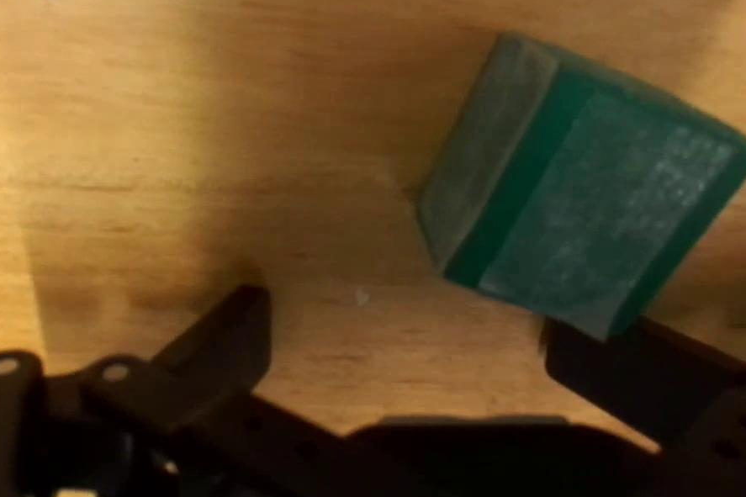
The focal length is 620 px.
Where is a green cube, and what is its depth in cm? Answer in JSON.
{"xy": [593, 203], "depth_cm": 9.7}
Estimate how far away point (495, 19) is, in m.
0.111
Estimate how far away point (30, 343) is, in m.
0.147
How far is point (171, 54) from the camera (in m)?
0.114
